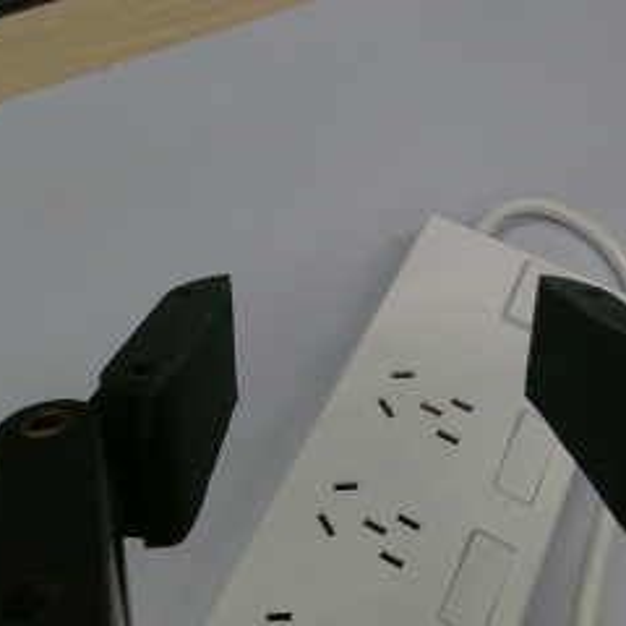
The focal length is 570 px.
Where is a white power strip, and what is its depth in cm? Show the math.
Pixel: (402, 536)
Opposite edges: (324, 413), (550, 538)
Apparent size = √((550 - 324)² + (538 - 413)²) = 258 px
True size ≈ 8.4 cm
Depth = focal length · true size / apparent size = 570 · 8.4 / 258 = 18.6 cm
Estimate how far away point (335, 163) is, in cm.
27.4
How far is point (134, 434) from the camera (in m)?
0.073
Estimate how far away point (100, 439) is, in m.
0.069
